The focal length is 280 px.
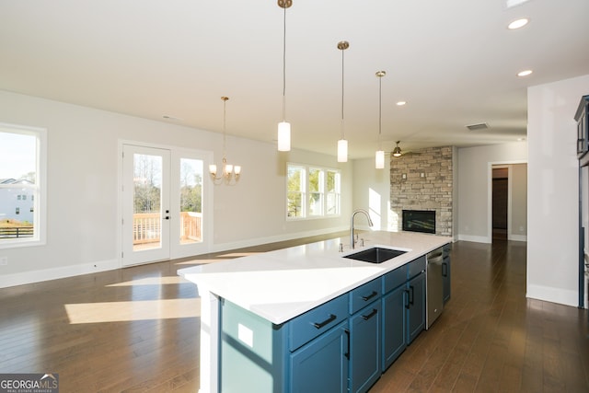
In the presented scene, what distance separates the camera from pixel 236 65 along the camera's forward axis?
3.07m

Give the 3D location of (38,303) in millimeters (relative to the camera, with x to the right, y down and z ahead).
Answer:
(-3126, 1302, 3361)

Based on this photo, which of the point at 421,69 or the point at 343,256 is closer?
the point at 343,256

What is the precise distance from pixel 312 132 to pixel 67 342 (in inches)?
210

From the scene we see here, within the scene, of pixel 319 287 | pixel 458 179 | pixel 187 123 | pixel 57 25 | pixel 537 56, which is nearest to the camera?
pixel 319 287

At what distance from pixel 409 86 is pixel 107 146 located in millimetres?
4974

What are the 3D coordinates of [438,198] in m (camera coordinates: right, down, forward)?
(4.13, 0.05, 7.90)

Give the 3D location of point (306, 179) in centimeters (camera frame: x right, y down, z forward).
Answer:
(40, -53, 877)

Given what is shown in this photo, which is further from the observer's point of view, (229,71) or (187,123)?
(187,123)

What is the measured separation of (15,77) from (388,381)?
5245 millimetres

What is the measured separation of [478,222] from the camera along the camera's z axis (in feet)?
25.8

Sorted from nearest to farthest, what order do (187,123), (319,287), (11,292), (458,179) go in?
(319,287) → (11,292) → (187,123) → (458,179)

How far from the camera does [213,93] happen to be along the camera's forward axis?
3902mm

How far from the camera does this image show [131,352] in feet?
7.87

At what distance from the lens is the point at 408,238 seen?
335cm

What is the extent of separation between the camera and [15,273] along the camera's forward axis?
401 centimetres

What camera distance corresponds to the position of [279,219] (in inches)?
312

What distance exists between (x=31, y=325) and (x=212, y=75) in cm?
329

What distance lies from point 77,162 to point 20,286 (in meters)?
1.97

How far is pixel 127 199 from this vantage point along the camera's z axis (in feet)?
16.6

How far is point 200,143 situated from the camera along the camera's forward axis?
19.9 ft

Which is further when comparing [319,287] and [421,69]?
[421,69]

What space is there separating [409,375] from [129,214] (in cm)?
503
